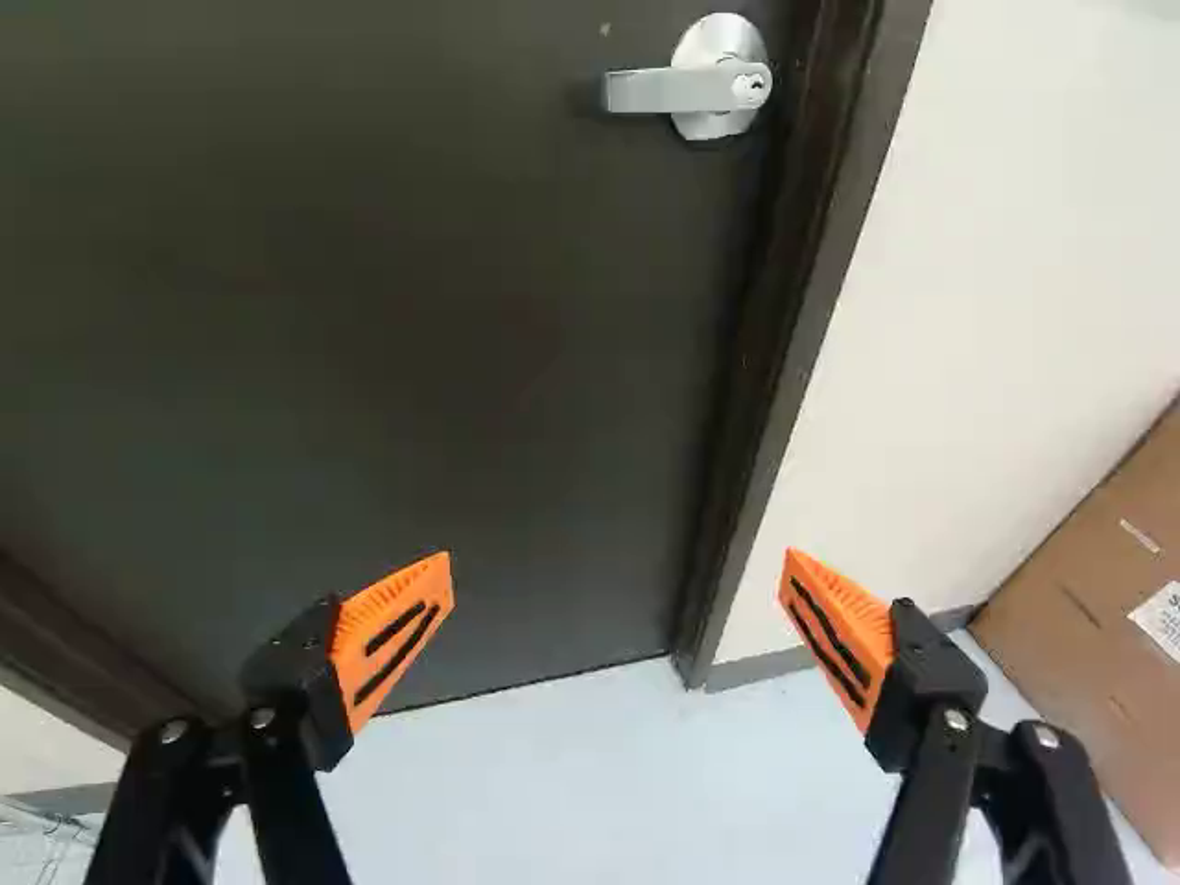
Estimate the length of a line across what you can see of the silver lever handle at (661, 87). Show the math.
True span ≈ 11.8 cm
Edges: (603, 90), (770, 84)
Span in pixels = √((770 - 603)² + (90 - 84)²) = 167 px
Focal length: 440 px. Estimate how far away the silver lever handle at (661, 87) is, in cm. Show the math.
Distance from the camera = focal length · true span / span in pixels = 440 · 11.8 / 167 = 31.1 cm
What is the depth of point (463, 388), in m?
0.477
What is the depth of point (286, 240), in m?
0.361
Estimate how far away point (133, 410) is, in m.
0.426
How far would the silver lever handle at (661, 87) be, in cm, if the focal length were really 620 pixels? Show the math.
Distance from the camera = focal length · true span / span in pixels = 620 · 11.8 / 167 = 43.8 cm
